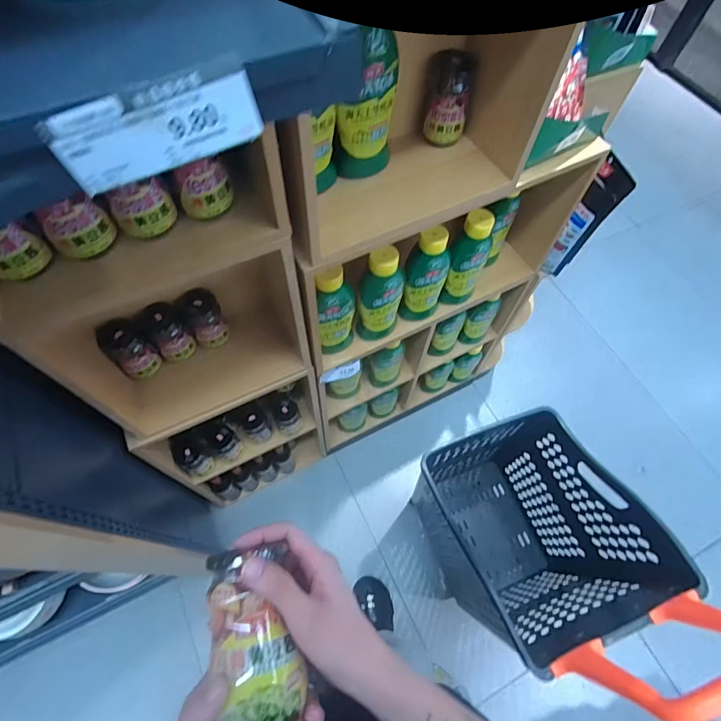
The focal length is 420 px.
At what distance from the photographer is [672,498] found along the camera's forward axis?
156.6cm

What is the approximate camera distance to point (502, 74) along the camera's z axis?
630 millimetres

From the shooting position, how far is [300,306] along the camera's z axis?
690 mm

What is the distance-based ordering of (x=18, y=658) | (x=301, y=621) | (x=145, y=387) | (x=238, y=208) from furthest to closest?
1. (x=18, y=658)
2. (x=145, y=387)
3. (x=238, y=208)
4. (x=301, y=621)

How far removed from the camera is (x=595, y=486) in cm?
101.4

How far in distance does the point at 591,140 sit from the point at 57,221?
2.860ft

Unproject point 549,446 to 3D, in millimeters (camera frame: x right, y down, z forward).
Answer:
(513, 233, 1149)

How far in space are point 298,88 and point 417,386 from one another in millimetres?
1319

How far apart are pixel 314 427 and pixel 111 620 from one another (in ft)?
2.655

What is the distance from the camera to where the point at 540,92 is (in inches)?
23.43

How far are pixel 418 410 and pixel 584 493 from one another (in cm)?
69.0

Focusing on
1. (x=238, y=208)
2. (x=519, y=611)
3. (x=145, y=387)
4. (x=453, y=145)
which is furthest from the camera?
(x=519, y=611)

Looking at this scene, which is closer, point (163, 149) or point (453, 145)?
point (163, 149)

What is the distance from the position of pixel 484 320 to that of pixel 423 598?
0.897 m

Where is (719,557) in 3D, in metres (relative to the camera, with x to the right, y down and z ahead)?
(1.261, 0.692, 1.488)

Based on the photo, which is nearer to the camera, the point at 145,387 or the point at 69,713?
the point at 145,387

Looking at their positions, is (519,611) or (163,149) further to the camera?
(519,611)

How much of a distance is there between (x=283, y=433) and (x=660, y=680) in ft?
4.467

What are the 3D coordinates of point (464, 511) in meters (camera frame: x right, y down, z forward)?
(0.344, 0.498, 1.399)

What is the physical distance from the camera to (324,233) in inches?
25.80

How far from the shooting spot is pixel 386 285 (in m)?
0.811

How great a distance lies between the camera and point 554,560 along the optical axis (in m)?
1.313

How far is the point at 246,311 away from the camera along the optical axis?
3.094 ft
